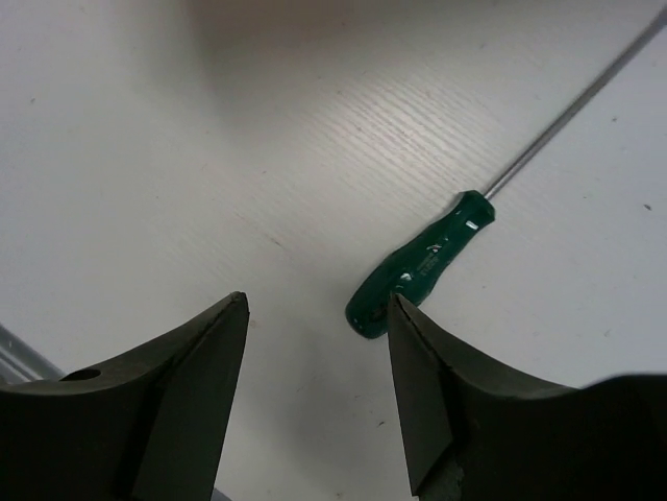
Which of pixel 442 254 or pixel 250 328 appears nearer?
pixel 442 254

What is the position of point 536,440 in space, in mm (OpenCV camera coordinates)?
(25, 23, 50)

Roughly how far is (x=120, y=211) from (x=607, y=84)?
0.938 ft

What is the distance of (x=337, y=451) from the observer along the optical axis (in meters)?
0.255

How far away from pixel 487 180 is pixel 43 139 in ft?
0.871

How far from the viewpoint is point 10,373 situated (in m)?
0.265

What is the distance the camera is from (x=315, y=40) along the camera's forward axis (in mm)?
226

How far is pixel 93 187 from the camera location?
24.7 cm

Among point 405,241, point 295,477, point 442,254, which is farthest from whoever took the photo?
point 295,477

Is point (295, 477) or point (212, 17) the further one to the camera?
point (295, 477)

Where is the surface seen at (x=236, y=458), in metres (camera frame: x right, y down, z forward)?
(-0.063, 0.130, 0.261)

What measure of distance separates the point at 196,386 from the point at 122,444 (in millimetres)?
33

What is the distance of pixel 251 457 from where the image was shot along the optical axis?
260mm

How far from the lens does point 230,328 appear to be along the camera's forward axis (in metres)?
0.127

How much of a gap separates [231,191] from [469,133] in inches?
5.48

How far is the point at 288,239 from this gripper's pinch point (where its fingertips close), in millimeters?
98

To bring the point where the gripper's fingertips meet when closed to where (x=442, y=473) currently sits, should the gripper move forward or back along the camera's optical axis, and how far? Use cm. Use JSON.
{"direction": "back", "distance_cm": 7.0}

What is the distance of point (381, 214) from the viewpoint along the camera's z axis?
0.770ft

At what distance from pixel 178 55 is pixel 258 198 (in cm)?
9.4

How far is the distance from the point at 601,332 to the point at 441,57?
0.180 meters

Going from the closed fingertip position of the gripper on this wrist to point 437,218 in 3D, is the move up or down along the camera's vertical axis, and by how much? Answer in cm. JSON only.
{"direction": "up", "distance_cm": 3.8}

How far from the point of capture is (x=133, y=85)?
0.780 feet

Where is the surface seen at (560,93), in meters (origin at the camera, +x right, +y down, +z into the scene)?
(0.122, -0.088, 0.219)

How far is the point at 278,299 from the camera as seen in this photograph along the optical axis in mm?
246

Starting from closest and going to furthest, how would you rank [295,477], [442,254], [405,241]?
[442,254], [405,241], [295,477]

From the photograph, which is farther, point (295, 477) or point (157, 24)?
point (295, 477)

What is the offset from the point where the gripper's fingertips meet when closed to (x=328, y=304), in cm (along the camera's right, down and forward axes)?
(0.3, 1.2, 9.4)
